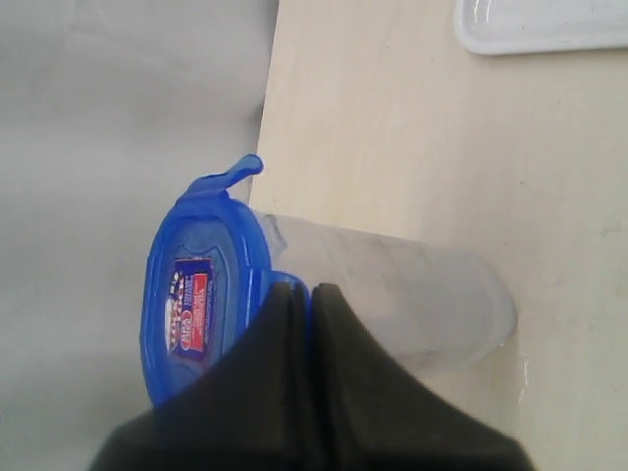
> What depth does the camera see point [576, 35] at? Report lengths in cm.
24.3
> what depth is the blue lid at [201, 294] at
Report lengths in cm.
16.7
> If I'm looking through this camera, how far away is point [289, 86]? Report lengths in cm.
45.4
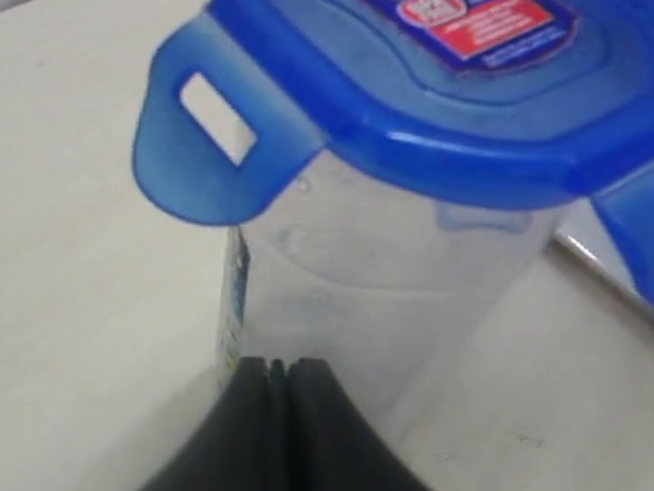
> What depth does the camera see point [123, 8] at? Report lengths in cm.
40.0
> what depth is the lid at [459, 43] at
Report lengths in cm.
12.5
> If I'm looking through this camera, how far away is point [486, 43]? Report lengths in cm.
12.6
